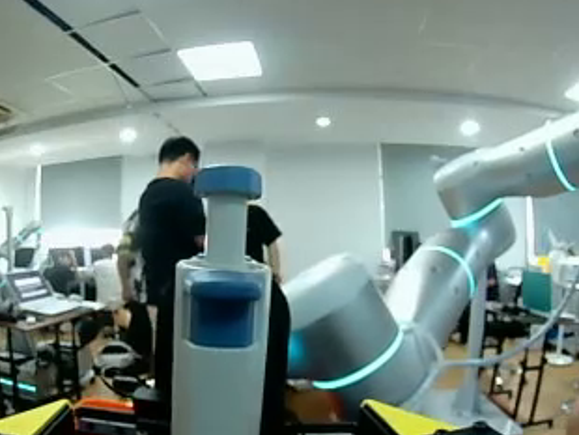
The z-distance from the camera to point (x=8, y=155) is 4.51m.
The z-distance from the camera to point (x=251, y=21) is 2.53m.
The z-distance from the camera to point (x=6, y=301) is 1.72m.
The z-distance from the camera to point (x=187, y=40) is 2.71m.
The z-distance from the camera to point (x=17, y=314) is 1.67m.
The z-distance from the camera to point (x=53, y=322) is 1.69m.
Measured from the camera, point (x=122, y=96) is 3.62m away.
